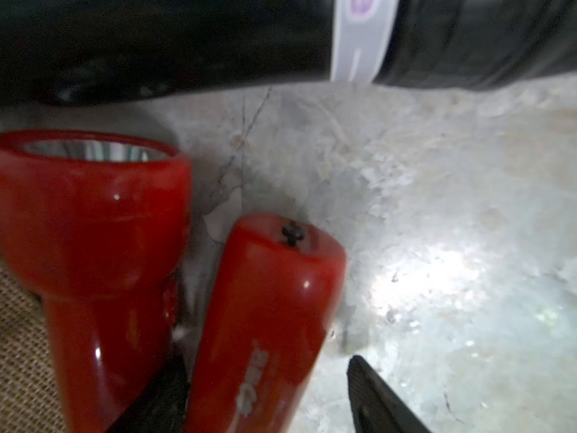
Query: Vertically, in the gripper's view, how far is the red flashlight at [88, 197] from the jaws' center line? Give it in centimetres.
Result: Target offset 6.9 cm up.
Query: I'd like the distance from the camera to the red flashlight at [88, 197]. Give it in centimetres.
Result: That's 5.3 cm.
Query: Please report the left/right offset of the red flashlight at [88, 197] from the gripper. Give it in centimetres.
Result: 3.8 cm to the left, roughly.
